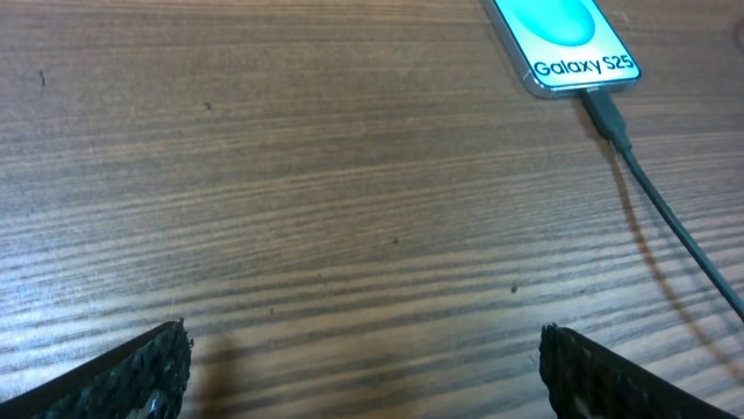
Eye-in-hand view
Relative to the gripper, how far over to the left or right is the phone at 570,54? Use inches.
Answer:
4.1 in to the right
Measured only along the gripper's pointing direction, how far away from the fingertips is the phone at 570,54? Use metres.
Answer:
0.140 m
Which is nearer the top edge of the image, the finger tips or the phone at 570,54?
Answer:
the phone at 570,54
